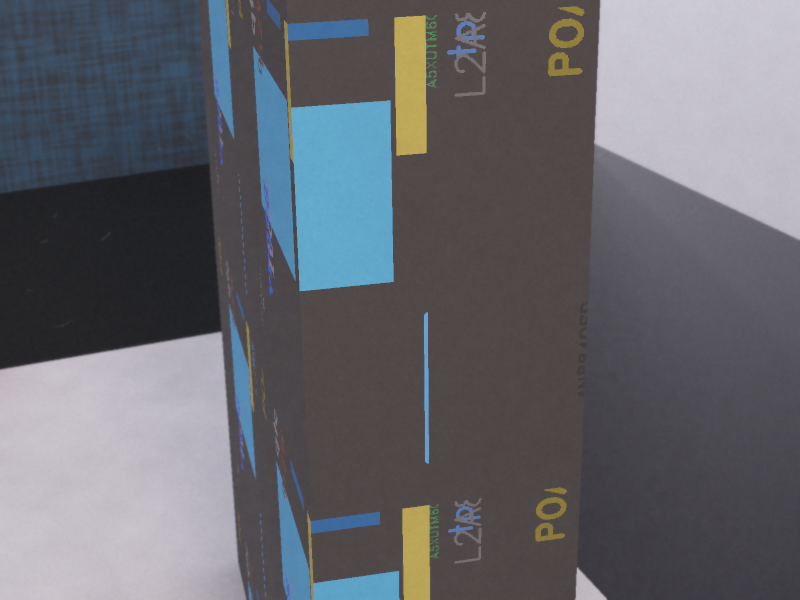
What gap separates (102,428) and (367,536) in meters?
0.34

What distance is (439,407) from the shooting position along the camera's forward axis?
0.27 m

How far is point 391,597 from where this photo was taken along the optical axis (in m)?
0.29

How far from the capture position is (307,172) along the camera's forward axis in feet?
0.81

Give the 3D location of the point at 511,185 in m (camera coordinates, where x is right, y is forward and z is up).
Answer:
(0.021, 0.258, 0.022)

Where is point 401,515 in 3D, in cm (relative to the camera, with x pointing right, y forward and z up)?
(0.0, 28.0, -4.4)

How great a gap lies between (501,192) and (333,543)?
0.08 m

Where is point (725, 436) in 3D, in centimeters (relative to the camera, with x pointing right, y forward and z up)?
(13.8, 58.1, -5.8)

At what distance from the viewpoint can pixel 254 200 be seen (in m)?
0.32

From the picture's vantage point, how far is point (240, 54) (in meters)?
0.32

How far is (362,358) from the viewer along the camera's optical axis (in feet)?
0.87

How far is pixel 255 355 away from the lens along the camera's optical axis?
353 mm

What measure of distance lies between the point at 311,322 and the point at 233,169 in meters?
0.11

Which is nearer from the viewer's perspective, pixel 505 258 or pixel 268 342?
pixel 505 258

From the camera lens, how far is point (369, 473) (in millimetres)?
275

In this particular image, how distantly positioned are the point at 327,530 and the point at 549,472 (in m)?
0.05

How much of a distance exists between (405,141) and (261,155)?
2.14 inches

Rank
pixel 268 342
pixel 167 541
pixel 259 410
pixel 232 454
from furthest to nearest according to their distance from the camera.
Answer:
1. pixel 167 541
2. pixel 232 454
3. pixel 259 410
4. pixel 268 342

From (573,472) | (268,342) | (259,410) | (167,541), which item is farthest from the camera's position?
(167,541)

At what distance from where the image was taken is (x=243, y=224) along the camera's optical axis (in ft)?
1.15

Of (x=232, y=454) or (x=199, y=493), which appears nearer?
(x=232, y=454)

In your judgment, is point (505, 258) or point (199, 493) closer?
point (505, 258)

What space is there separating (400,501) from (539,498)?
3.0 cm
